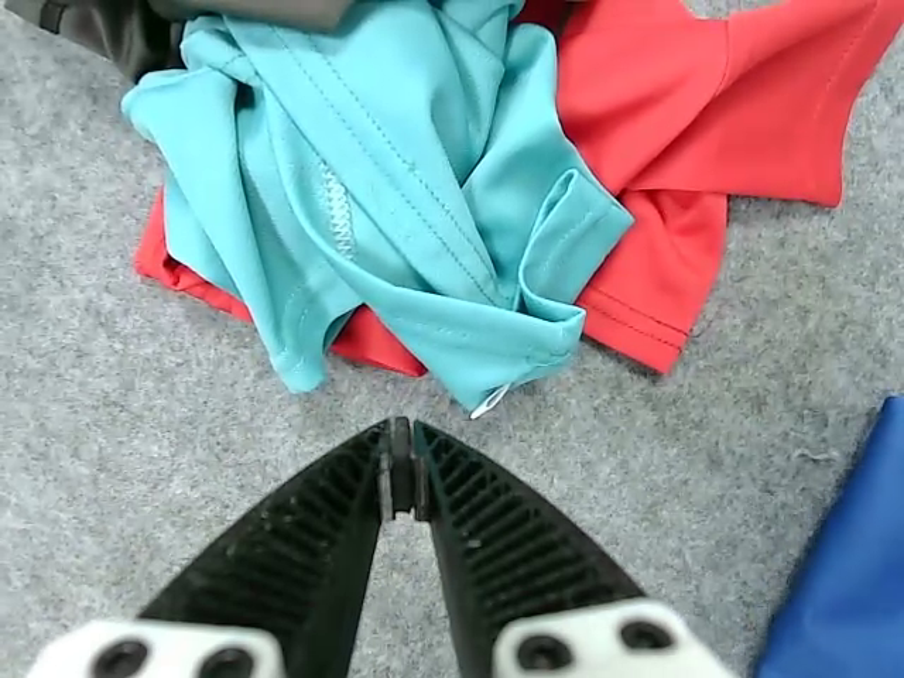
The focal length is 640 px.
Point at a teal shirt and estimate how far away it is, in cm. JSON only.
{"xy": [384, 163], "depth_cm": 18.2}
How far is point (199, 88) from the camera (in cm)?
18.3
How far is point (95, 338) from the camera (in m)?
0.25
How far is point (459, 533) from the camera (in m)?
0.10
